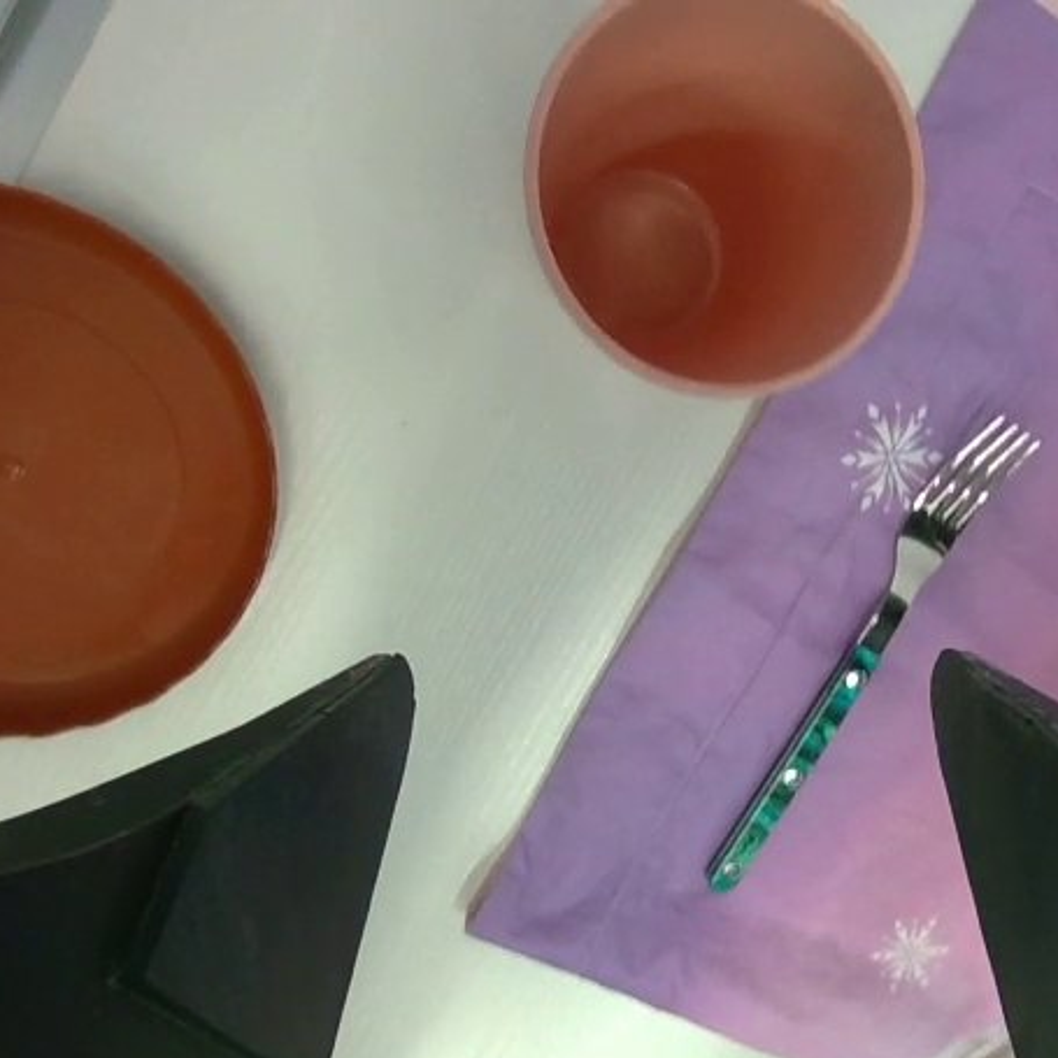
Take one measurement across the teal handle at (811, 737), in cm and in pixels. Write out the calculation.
Physical size ≈ 13.7 cm
Edge pixels: (716, 888), (899, 600)
Size in the image = √((899 − 716)² + (888 − 600)²) = 341 px
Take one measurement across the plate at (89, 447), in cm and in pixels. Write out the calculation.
Physical size ≈ 16.5 cm
Edge pixels: (91, 217), (91, 721)
Size in the image = 721 − 217 = 504 px
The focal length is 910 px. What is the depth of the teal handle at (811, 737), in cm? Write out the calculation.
Depth = focal length × physical size / size in the image = 910 × 13.7 / 341 = 36.6 cm
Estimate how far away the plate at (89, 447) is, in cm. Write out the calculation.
Depth = focal length × physical size / size in the image = 910 × 16.5 / 504 = 29.8 cm
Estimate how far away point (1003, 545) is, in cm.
35.9
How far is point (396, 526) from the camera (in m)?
0.323
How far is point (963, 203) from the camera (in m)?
0.330
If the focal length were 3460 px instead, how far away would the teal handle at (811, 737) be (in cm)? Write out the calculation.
Depth = focal length × physical size / size in the image = 3460 × 13.7 / 341 = 139.0 cm
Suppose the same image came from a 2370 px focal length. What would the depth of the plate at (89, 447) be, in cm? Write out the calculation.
Depth = focal length × physical size / size in the image = 2370 × 16.5 / 504 = 77.6 cm
